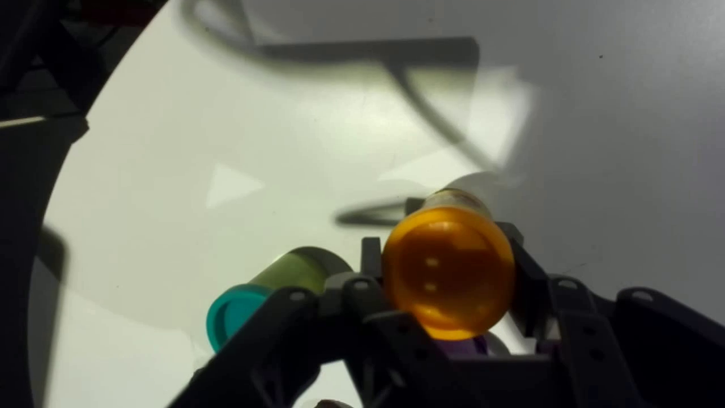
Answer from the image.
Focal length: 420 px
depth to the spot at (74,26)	220mm
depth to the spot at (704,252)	179mm
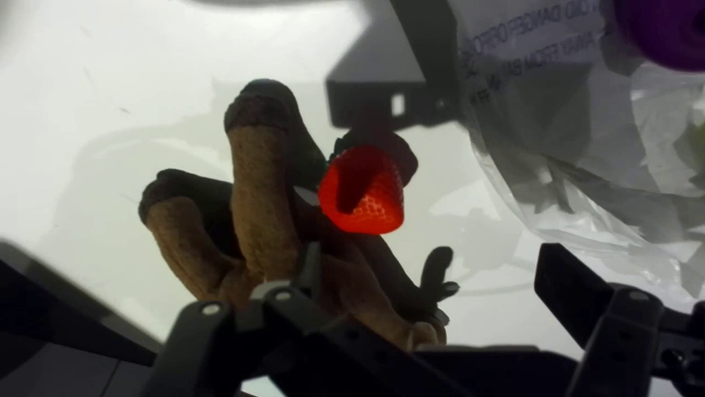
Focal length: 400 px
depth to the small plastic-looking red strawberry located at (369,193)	190mm
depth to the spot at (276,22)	178mm
